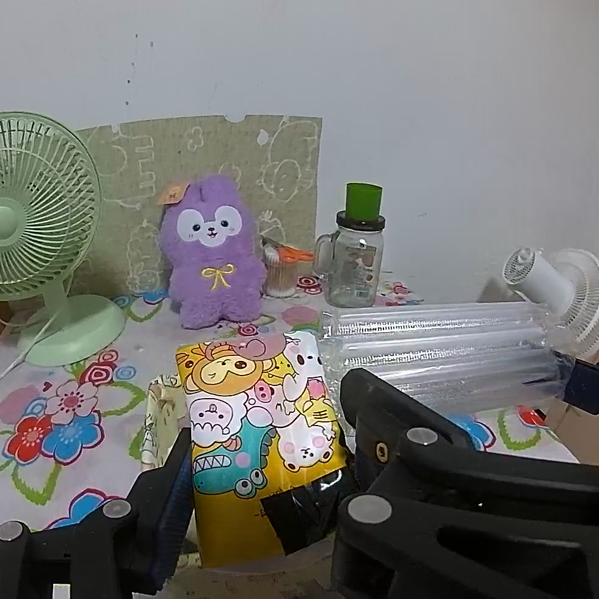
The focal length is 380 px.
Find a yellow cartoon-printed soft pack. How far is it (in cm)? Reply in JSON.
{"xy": [258, 422], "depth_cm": 10.7}
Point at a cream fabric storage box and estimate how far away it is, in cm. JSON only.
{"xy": [249, 584], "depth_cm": 17.8}
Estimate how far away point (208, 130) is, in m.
0.50
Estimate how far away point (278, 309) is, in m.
0.56
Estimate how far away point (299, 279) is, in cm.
65.6
